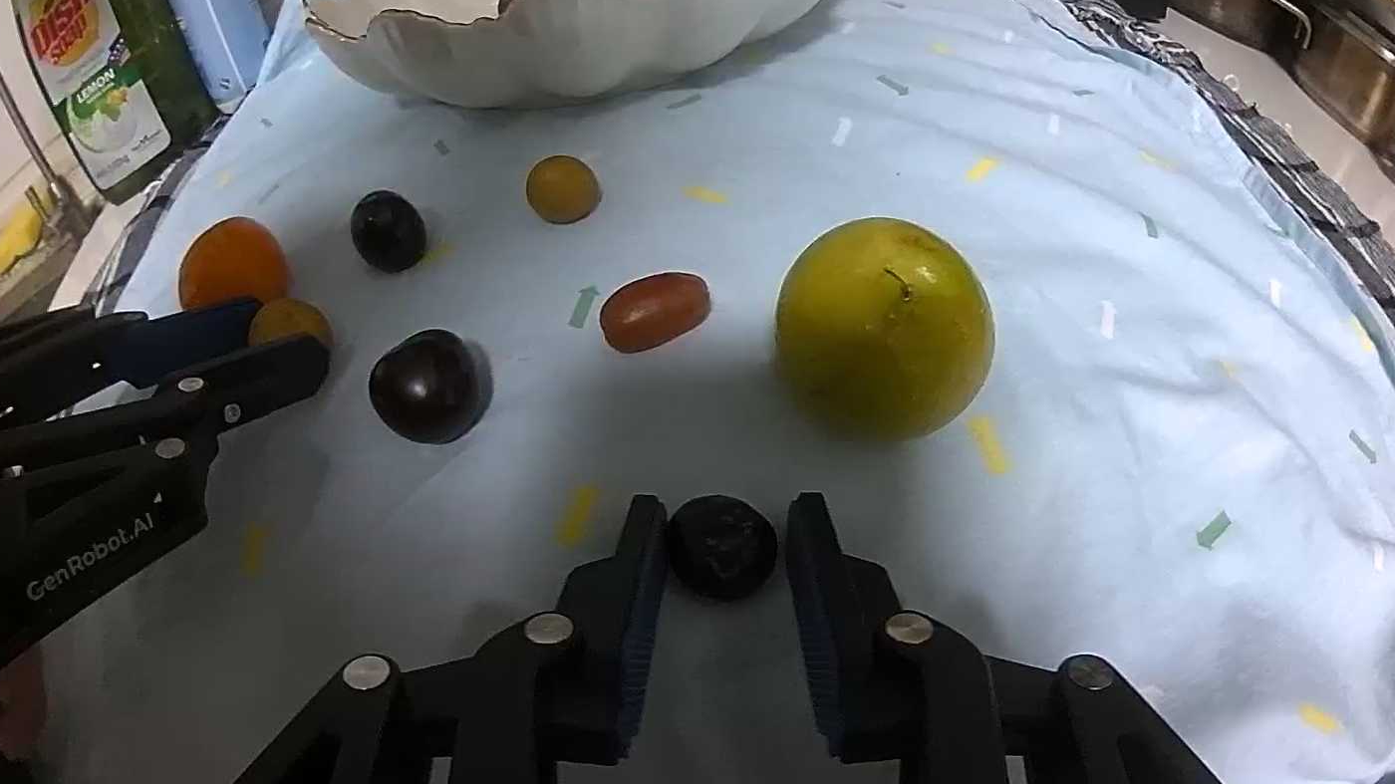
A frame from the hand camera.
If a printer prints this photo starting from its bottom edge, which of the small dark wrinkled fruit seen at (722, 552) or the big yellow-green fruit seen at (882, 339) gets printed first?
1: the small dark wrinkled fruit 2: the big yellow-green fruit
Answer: 1
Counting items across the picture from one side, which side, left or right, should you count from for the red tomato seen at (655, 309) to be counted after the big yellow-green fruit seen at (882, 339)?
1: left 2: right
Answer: 2
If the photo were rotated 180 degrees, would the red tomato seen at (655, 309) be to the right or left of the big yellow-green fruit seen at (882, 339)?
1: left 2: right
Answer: 2
